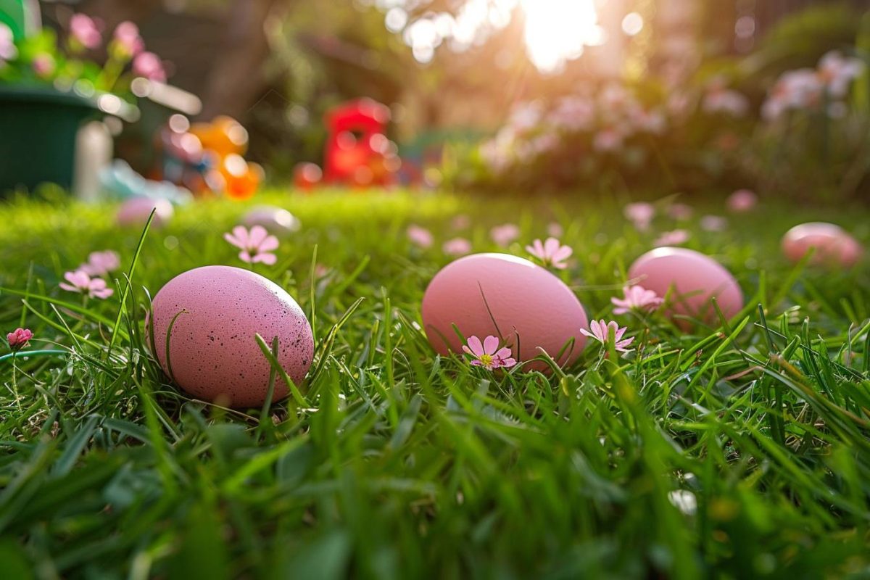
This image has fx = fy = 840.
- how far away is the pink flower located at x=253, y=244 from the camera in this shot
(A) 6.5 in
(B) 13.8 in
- (B) 13.8 in
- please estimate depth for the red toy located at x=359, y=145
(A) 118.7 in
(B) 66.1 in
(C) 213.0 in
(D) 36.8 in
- (B) 66.1 in
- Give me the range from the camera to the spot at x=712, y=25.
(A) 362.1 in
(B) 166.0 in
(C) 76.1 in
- (C) 76.1 in
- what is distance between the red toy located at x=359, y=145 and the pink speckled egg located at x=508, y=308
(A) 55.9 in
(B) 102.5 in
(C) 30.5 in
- (A) 55.9 in
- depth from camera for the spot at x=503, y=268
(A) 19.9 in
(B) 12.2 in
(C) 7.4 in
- (B) 12.2 in
